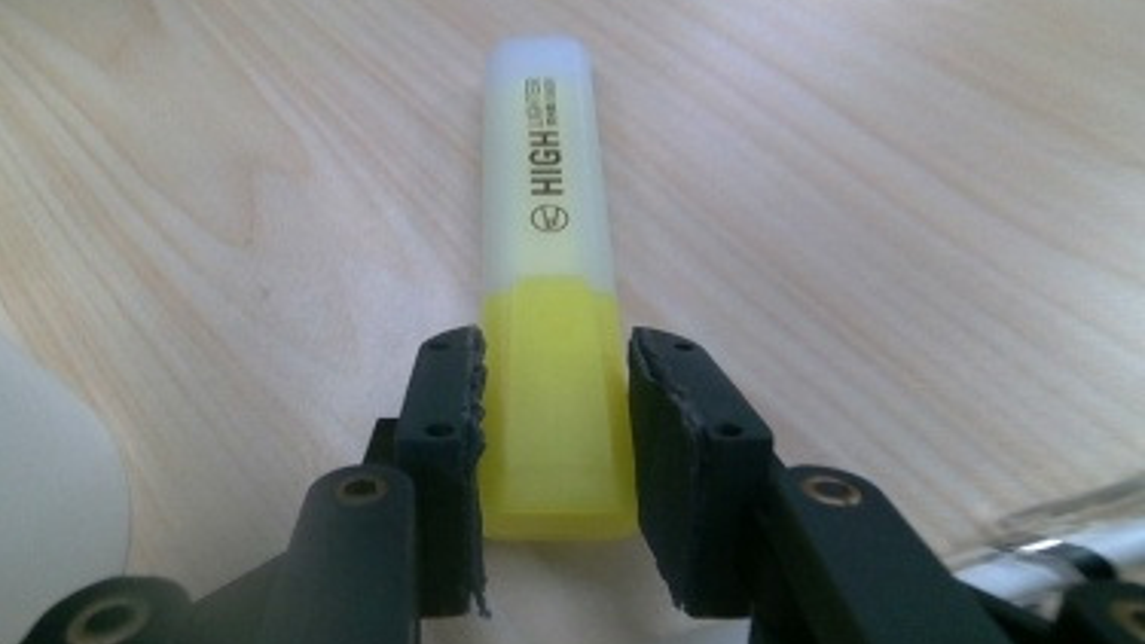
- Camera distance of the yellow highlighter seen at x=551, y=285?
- 10.9 cm
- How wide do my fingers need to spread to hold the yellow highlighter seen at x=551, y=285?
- 2.2 cm
